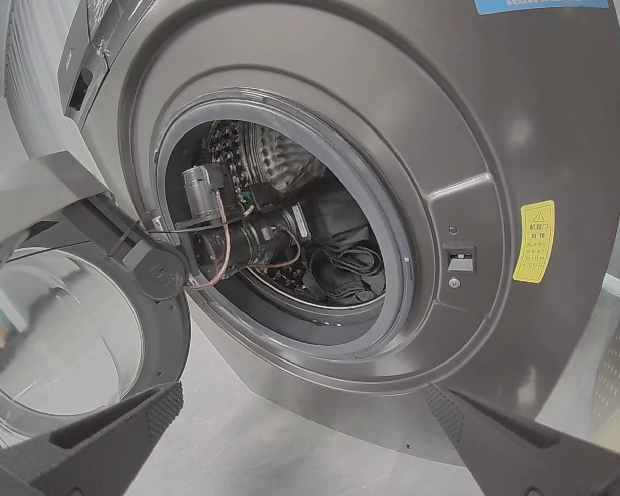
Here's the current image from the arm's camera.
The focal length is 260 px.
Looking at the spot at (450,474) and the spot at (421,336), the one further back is the spot at (450,474).
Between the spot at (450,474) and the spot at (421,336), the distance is 38 cm.
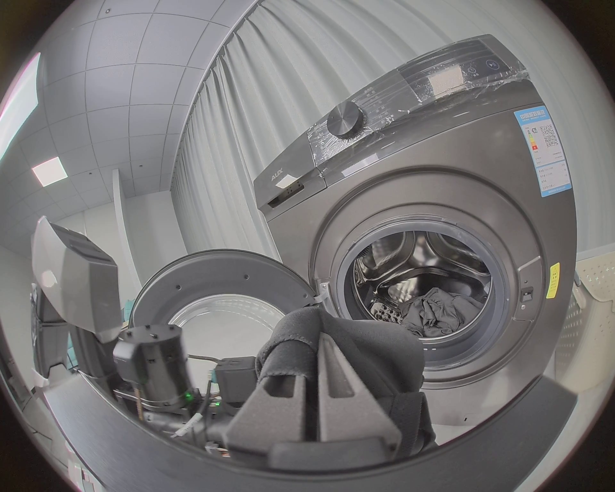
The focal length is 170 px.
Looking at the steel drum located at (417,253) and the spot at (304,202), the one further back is the steel drum located at (417,253).
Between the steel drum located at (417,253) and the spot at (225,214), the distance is 167 cm.
